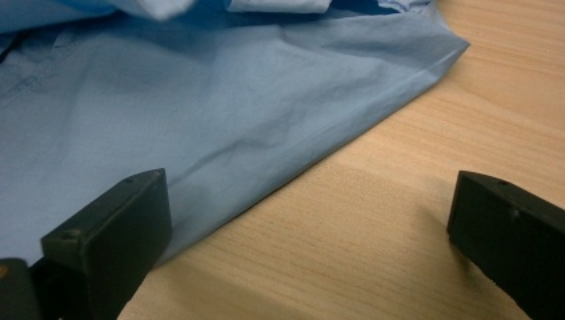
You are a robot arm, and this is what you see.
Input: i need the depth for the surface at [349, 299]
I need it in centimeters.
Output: approx. 8.7 centimeters
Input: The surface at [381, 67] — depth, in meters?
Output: approx. 0.126 meters
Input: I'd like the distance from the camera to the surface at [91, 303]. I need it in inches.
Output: approx. 2.1 inches
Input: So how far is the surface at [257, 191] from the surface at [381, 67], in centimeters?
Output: approx. 7.7 centimeters
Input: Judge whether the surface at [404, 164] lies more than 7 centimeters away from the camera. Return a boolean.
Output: true
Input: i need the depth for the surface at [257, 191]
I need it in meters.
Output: approx. 0.102 meters
